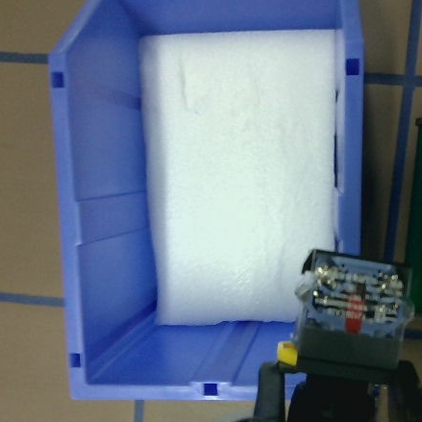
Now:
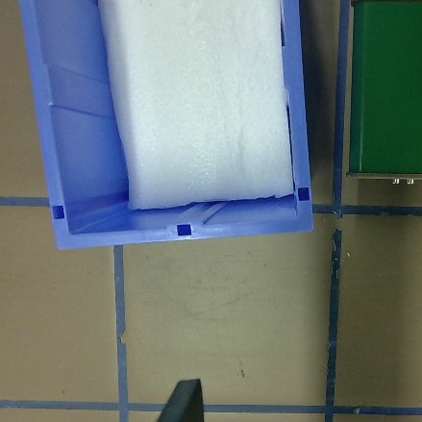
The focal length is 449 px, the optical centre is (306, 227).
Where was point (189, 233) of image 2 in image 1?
[216, 393]
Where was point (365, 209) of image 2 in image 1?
[413, 333]
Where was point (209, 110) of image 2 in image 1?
[249, 225]
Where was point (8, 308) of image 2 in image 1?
[21, 406]
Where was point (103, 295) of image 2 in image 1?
[121, 402]
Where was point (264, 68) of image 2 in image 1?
[314, 186]
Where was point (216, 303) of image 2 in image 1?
hidden
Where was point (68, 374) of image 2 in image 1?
out of view
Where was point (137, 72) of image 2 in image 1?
[176, 181]
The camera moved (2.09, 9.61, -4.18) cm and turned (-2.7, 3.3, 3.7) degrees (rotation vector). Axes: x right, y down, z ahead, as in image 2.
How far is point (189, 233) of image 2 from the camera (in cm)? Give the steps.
In image 1: (216, 393)
Lens distortion: small
With the camera's turn undone = (216, 393) rotated by (2.7, -3.3, -3.7) degrees = (201, 377)
Shift in y = 377 - 233 = 144 px
Pixels from centre = 377 - 227 = 150 px
Depth = (focal length · move down - pixels from centre · move ahead) / shift = (449 · 9.61 - 150 · (-4.18)) / 144 = (4314.89 - (-627)) / 144 = 4941.89 / 144 = 34.3 cm
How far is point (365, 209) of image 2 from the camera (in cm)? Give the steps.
In image 1: (413, 333)
Lens distortion: small
With the camera's turn undone = (413, 333) rotated by (2.7, -3.3, -3.7) degrees = (391, 304)
Shift in y = 304 - 209 = 95 px
Pixels from centre = 304 - 227 = 77 px
Depth = (focal length · move down - pixels from centre · move ahead) / shift = (449 · 9.61 - 77 · (-4.18)) / 95 = (4314.89 - (-321.86)) / 95 = 4636.75 / 95 = 48.8 cm
